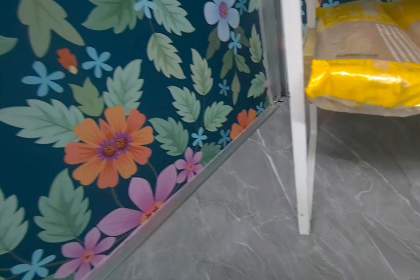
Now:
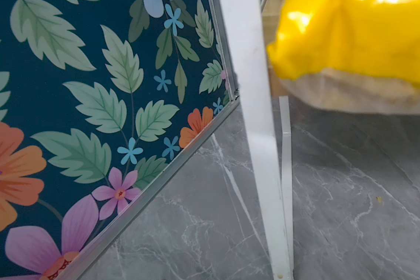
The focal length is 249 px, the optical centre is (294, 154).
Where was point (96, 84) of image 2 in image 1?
[184, 88]
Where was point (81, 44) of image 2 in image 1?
[180, 61]
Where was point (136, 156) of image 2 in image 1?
[202, 141]
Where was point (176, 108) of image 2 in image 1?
[231, 108]
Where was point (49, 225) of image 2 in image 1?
[150, 180]
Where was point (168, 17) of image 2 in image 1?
[232, 41]
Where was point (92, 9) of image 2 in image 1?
[188, 38]
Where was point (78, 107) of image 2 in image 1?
[173, 103]
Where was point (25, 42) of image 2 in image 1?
[152, 60]
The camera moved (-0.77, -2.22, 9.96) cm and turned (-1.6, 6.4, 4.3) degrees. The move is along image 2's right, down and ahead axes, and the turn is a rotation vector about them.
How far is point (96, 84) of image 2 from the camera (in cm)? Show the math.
Match in image 1: (184, 88)
Lens distortion: small, but non-square pixels can throw off triangulation
Estimated depth ≈ 27.4 cm
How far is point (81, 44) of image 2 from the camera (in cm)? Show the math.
Match in image 1: (180, 61)
Lens distortion: small, but non-square pixels can throw off triangulation
Estimated depth ≈ 25.5 cm
